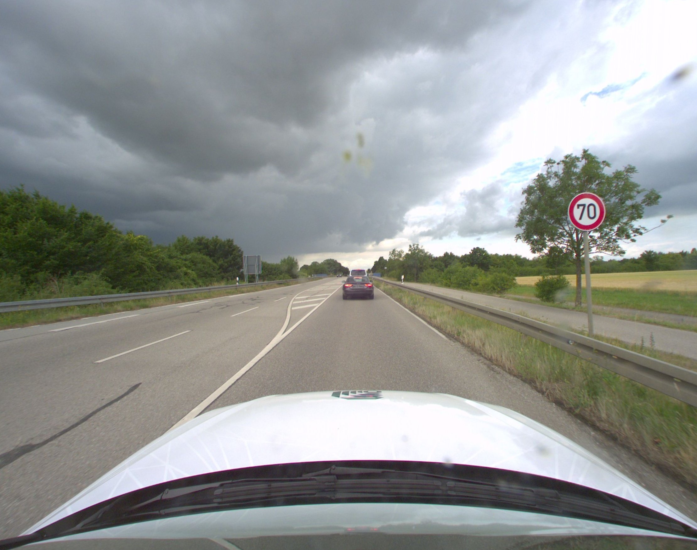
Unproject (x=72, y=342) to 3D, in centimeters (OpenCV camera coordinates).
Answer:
(-642, 155, 720)

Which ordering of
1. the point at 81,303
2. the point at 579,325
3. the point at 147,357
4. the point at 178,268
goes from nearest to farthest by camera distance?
the point at 147,357 → the point at 579,325 → the point at 81,303 → the point at 178,268

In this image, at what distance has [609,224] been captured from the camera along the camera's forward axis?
1136 cm

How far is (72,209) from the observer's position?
19.3 m

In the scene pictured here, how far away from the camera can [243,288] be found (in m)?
26.3

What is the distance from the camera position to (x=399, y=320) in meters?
9.51

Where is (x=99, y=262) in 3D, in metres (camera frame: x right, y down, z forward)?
(-15.74, -0.77, 19.54)

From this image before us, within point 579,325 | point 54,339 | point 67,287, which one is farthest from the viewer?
point 67,287

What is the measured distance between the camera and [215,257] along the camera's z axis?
1928 inches

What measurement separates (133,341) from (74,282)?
15.1 meters

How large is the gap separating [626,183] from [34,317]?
71.0 feet

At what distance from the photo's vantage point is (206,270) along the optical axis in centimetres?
3856

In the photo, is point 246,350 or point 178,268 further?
point 178,268

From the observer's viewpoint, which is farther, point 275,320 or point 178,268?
point 178,268

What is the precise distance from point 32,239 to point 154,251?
15276 mm

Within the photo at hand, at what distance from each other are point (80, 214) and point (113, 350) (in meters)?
19.5

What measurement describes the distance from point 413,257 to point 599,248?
35.4 m

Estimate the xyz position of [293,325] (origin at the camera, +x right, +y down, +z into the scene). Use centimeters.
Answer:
(-162, 146, 906)

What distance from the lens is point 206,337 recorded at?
7571 millimetres

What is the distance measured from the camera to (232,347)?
6440 millimetres

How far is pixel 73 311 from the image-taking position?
13010 mm

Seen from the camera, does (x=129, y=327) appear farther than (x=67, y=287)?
No

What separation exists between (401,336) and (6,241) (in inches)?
828
